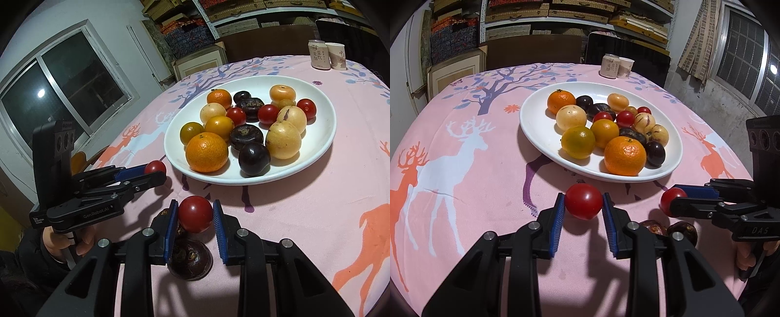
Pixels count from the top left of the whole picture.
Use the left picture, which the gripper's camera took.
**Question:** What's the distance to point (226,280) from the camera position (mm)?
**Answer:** 98 mm

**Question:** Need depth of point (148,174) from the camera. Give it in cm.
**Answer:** 16.6 cm

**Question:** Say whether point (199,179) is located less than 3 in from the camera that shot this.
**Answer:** nope

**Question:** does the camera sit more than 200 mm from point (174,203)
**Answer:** nope

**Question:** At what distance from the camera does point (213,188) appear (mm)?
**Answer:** 171 mm

